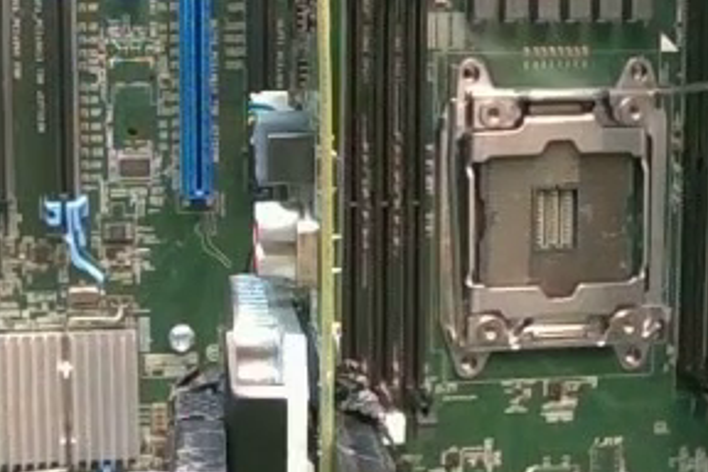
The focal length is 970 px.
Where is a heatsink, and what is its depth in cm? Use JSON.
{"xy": [67, 399], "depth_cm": 30.1}
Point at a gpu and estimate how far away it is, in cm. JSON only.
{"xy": [274, 428], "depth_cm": 12.7}
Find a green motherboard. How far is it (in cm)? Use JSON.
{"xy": [106, 136], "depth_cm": 30.1}
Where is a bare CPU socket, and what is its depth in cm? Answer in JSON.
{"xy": [551, 212], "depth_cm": 31.2}
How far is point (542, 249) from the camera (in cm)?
31.2
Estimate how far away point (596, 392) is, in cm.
32.0
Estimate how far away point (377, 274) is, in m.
0.307
